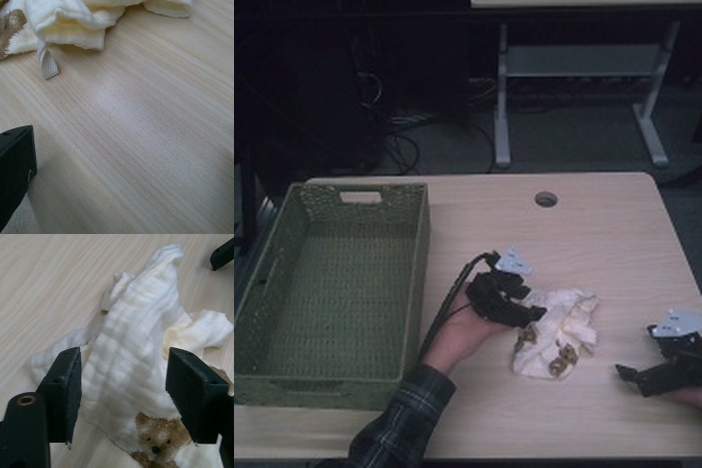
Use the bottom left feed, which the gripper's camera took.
Quick one: depth of the cloth at (x=133, y=351)? Say it as you would aloud.
Thirteen centimetres.

Camera-to-spot at (x=133, y=400) range? Say it as you would aloud.
Thirteen centimetres.

How far back from the lens is the spot at (x=212, y=266)? Say it as you would aloud.
Twenty-six centimetres.

Give me the depth of the spot at (x=95, y=388). Say it as you would aloud.
Fourteen centimetres.

